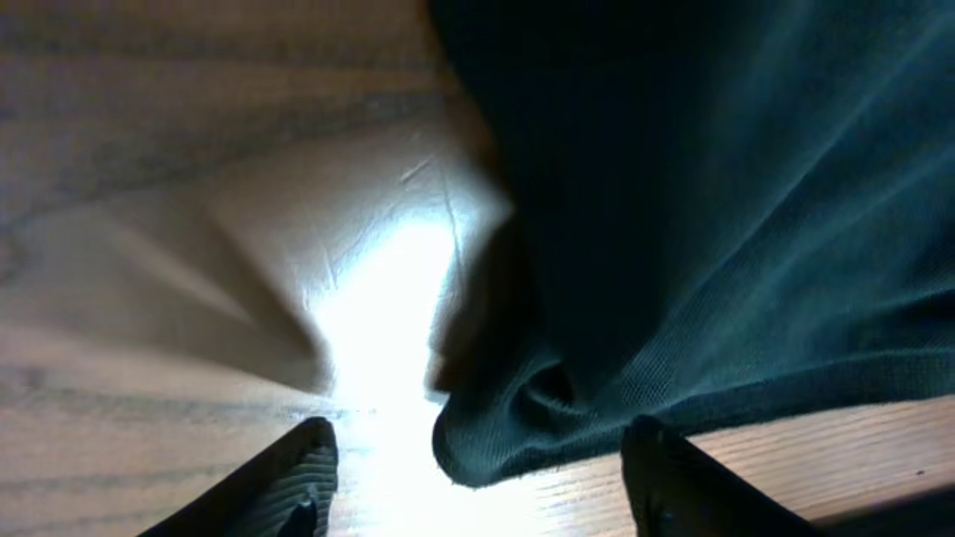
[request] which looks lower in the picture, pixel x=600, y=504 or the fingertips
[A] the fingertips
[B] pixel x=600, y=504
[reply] [B]
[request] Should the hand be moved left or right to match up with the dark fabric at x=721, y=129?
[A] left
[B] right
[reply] [B]
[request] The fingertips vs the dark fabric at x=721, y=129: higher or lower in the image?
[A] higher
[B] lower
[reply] [B]
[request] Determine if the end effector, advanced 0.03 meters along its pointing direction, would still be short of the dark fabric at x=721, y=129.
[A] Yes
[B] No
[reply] [B]
